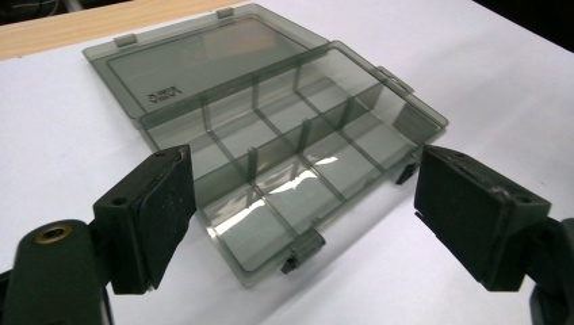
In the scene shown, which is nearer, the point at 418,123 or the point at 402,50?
the point at 418,123

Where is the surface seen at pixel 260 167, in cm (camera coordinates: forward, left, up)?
(21.9, 2.0, -0.3)

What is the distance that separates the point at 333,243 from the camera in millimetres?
206

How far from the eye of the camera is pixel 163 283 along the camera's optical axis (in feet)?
0.581

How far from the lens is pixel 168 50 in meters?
0.298

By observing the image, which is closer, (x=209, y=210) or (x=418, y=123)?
(x=209, y=210)

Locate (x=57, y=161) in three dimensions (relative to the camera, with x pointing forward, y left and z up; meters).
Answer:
(0.215, 0.170, 0.001)

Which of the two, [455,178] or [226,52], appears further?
[226,52]

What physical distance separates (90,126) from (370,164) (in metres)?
0.234

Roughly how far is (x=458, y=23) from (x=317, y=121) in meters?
0.347

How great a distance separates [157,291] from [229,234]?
0.175ft

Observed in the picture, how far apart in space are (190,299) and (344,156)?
0.158 m

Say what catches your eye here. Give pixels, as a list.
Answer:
- box (271, 136)

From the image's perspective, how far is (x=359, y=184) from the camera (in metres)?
0.237

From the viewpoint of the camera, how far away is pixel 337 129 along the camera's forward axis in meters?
0.265

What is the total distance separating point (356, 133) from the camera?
269mm

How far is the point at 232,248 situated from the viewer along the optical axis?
0.194 m

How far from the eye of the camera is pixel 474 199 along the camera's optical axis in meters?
0.076
